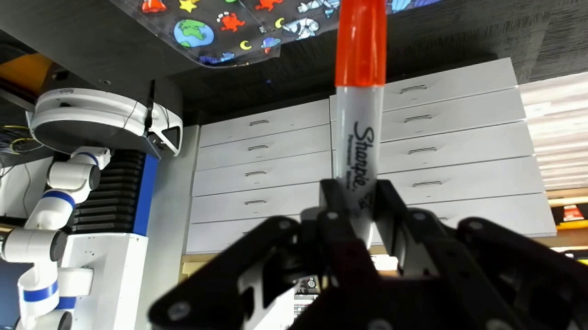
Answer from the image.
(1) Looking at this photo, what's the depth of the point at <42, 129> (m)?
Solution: 1.62
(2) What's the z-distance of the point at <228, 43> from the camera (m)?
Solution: 0.37
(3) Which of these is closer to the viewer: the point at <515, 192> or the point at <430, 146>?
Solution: point at <515, 192>
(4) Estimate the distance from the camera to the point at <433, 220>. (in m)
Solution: 0.13
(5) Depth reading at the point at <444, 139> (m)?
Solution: 1.52
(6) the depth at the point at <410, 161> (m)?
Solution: 1.56
